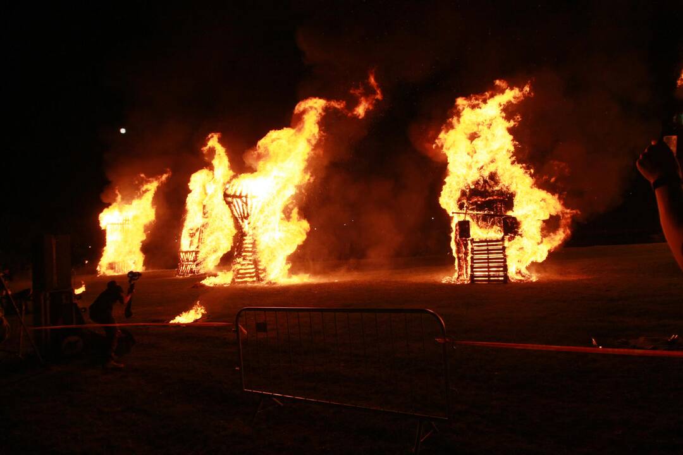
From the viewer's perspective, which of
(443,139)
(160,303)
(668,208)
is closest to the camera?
(668,208)

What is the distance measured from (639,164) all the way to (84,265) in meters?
47.9

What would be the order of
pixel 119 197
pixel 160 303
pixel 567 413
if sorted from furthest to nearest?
pixel 119 197 → pixel 160 303 → pixel 567 413

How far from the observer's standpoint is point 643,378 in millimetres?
5387

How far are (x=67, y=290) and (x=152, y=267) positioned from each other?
114 feet

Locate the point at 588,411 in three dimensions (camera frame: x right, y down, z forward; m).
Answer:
(2.51, 1.87, 4.58)

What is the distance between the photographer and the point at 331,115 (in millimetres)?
20578

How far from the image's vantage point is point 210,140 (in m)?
26.0

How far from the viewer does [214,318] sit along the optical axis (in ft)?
38.0

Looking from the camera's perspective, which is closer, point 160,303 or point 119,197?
point 160,303

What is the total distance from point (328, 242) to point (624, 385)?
36.9 m

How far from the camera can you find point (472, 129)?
697 inches

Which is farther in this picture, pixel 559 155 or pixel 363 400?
pixel 559 155

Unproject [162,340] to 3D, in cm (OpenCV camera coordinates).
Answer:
(-369, 234, 929)

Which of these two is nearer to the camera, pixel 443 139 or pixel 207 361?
pixel 207 361

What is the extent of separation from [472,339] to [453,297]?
5466 millimetres

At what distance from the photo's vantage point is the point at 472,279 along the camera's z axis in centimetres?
1700

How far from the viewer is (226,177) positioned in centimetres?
2716

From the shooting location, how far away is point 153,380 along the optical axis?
6652mm

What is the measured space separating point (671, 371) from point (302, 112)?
17493 mm

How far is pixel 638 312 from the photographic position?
31.2 ft

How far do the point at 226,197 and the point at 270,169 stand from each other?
93.4 inches

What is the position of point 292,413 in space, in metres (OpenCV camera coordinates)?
(-0.56, 2.11, 5.11)
